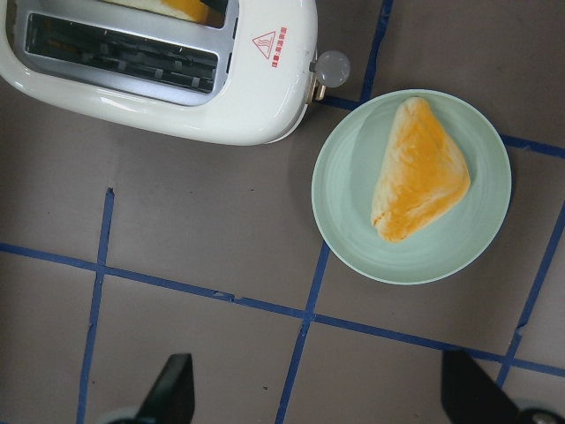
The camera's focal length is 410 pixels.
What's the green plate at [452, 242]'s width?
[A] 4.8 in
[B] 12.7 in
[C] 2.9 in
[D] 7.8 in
D
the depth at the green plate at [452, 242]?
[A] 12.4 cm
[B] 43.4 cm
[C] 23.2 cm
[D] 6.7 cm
B
